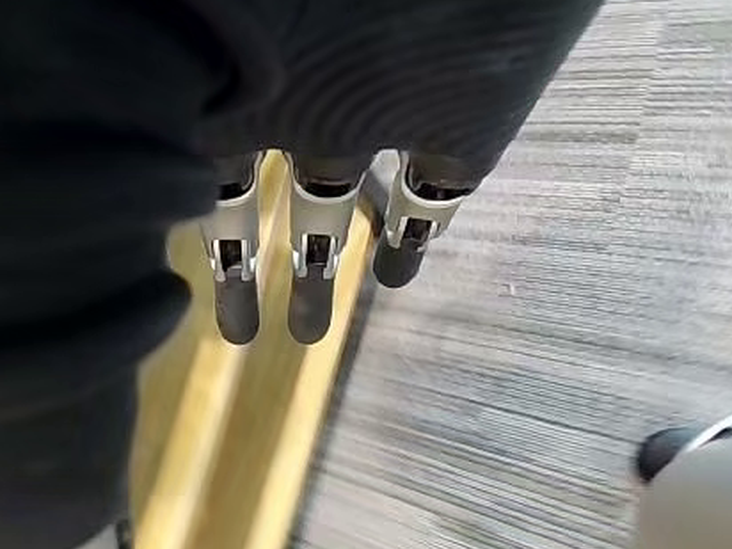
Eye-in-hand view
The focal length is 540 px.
Input: Depth reading at pixel <722, 79>?
Output: Around 54.6 cm
Input: Of the two, pixel <400, 276> and pixel <237, 244>, which is closest to the camera?
Output: Pixel <237, 244>
Input: How far away from the viewer does pixel <613, 317> sit?
Output: Around 52.5 cm
Input: Checking: how far is pixel <461, 278> from my camera right now?
Output: Around 58.2 cm
Input: For this image, determine the depth of pixel <71, 498>.
Output: Around 4.9 cm
